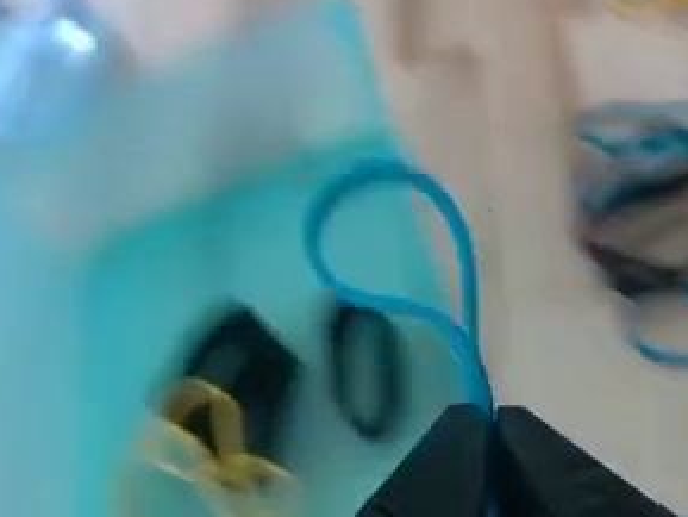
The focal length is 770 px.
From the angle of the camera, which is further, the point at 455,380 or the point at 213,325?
the point at 213,325

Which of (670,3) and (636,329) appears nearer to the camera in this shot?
(636,329)

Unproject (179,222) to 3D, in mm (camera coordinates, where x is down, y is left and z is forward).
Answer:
(-16, 77, 377)

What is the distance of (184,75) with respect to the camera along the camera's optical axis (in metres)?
0.34

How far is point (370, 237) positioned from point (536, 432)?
23.7 cm

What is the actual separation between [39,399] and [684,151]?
0.29m

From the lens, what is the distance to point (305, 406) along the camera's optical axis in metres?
0.29

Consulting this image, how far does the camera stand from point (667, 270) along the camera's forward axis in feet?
0.87

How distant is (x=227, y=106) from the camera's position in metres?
0.36

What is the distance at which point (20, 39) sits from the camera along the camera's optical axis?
50.1 cm

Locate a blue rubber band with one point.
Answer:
[470, 356]

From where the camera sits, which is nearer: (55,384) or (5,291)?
(55,384)

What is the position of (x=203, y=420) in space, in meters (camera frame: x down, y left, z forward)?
(0.058, 0.050, 0.279)

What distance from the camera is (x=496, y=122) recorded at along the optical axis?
0.34 metres

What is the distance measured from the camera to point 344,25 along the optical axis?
0.32 meters

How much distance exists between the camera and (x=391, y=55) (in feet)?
1.29

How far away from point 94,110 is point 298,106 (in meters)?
0.09

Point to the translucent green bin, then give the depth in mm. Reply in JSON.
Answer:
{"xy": [32, 394], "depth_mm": 346}

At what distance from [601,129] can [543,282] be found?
0.08m
